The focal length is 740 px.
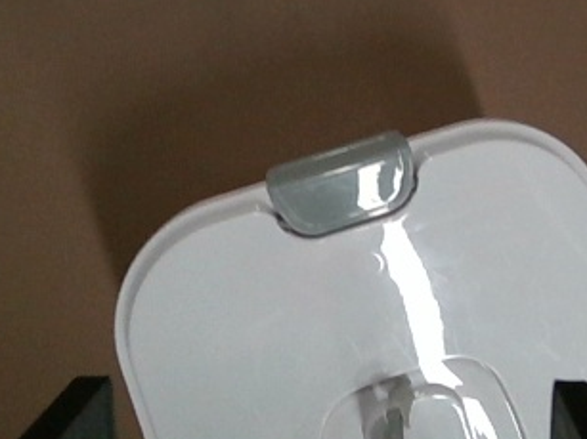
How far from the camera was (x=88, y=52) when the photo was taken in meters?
0.465

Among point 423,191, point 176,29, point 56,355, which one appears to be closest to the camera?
point 423,191

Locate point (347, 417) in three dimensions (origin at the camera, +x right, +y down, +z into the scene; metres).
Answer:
(0.026, 0.092, 0.357)

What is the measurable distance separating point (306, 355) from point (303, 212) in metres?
0.068

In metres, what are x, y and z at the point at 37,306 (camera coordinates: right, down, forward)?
(-0.160, 0.053, 0.495)

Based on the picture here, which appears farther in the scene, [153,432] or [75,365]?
[75,365]

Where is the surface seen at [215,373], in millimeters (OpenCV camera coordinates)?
(-34, 68, 349)

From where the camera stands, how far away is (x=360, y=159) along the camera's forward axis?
0.325 meters

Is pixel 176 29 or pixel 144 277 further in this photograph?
pixel 176 29

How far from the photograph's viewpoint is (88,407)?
0.148 m

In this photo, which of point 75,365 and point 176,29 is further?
point 75,365

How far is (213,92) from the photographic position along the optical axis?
0.472 meters

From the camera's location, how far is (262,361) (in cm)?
34.9

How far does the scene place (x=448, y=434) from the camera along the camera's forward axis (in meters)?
0.361

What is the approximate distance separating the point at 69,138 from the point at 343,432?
0.820 ft

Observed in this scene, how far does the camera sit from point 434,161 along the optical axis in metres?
0.331

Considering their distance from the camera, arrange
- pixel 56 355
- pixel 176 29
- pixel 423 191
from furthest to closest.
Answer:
pixel 56 355
pixel 176 29
pixel 423 191

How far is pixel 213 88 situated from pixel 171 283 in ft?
0.567

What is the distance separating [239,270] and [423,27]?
0.733ft

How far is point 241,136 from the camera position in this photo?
478mm

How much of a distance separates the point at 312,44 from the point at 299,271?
18.7 cm

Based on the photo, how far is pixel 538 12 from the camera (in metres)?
0.468

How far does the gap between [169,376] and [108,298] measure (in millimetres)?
162
